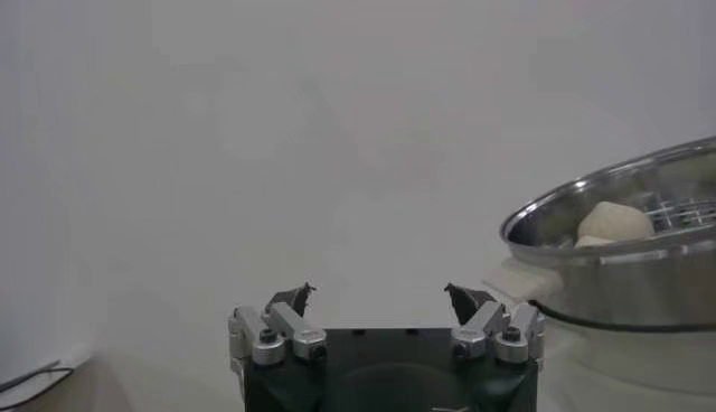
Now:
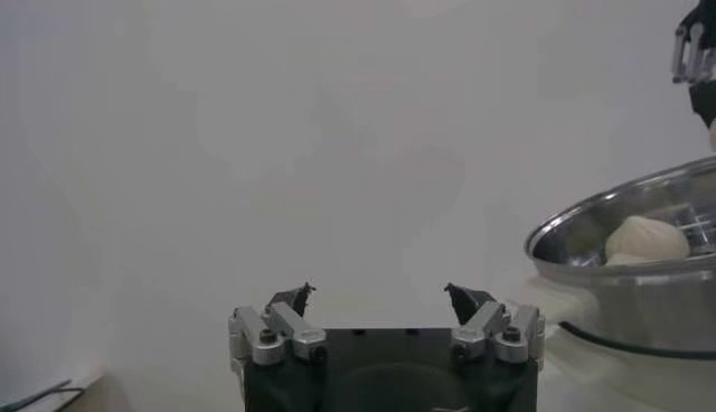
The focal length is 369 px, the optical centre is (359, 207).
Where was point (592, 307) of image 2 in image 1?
[557, 286]
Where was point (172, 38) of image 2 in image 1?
[157, 21]
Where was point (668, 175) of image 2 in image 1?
[637, 163]
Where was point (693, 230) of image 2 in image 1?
[659, 215]
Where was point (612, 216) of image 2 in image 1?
[584, 202]
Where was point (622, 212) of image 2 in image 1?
[593, 198]
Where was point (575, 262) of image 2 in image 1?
[546, 244]
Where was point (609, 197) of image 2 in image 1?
[581, 184]
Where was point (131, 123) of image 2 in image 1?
[116, 107]
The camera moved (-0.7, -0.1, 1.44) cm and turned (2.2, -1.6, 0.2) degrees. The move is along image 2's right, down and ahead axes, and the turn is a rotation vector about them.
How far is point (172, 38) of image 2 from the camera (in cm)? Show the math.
In image 1: (157, 21)
Lens distortion: small
With the camera's turn undone = (157, 21) rotated by (-2.2, 1.6, -0.2) degrees = (173, 42)
Disparity in y = 42 - 38 = 4 px, too small to triangulate
Estimated depth ~ 61.4 cm
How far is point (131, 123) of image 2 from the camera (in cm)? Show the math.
In image 1: (116, 107)
Lens distortion: small
With the camera's turn undone = (116, 107) rotated by (-2.2, 1.6, -0.2) degrees = (132, 124)
Disparity in x = 132 - 131 = 1 px, too small to triangulate
Estimated depth ~ 61.7 cm
